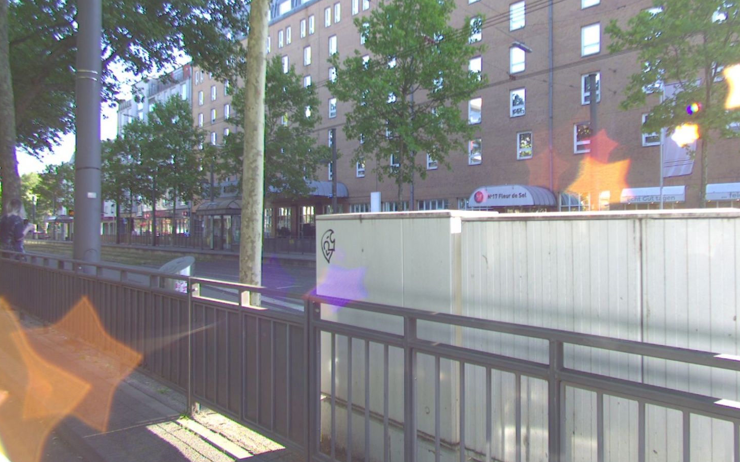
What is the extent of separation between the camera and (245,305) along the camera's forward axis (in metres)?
9.75

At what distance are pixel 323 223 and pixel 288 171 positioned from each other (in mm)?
29036

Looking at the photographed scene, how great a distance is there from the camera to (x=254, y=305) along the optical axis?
9.83 meters

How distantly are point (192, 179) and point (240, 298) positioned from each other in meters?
30.1

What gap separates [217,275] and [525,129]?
21039 mm

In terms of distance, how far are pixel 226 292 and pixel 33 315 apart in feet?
14.5

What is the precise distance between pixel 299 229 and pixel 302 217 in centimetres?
118

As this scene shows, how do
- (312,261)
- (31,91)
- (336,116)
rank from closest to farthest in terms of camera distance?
(312,261) < (31,91) < (336,116)

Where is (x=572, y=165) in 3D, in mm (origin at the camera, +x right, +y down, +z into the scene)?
(11921, -3766, 29181)

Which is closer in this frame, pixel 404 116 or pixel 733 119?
pixel 733 119

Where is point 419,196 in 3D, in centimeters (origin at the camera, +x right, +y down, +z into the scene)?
(377, -254, 3807)

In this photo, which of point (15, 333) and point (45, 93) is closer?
point (15, 333)

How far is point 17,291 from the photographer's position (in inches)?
310

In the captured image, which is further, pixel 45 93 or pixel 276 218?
pixel 276 218

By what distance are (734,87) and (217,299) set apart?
1231cm

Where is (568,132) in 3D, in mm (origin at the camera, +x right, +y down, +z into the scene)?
(11787, -5703, 29346)

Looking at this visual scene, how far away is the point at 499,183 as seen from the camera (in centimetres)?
3288

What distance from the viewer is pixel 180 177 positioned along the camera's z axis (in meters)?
37.9

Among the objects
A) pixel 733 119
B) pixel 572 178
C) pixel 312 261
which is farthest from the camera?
pixel 572 178

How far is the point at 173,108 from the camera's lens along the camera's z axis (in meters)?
40.3

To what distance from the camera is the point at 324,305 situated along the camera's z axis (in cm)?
1118

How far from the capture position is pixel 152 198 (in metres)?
44.0

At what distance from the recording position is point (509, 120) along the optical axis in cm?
3231
